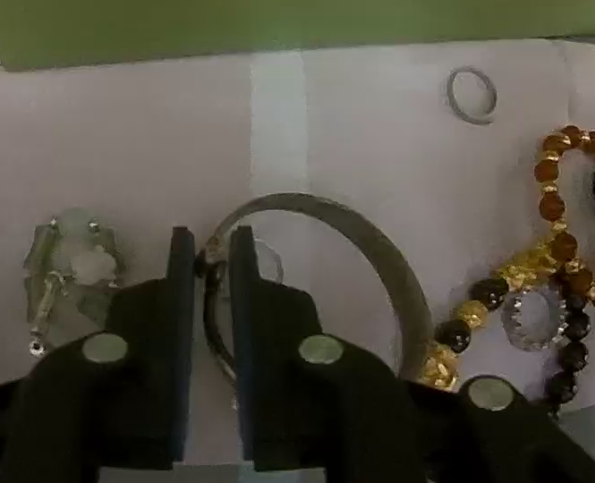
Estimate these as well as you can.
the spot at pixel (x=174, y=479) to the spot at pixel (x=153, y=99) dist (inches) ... 3.9
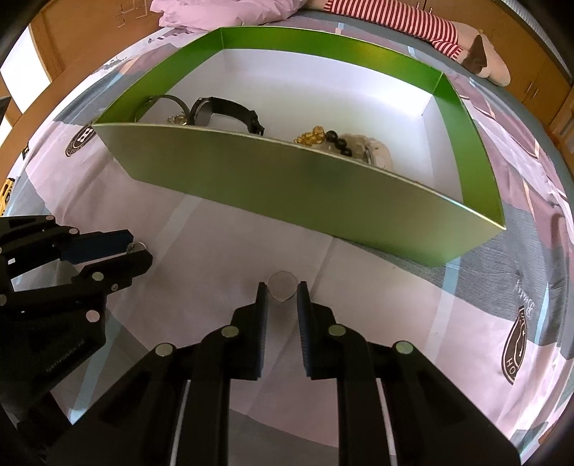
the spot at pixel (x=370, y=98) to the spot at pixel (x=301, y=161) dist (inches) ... 8.0
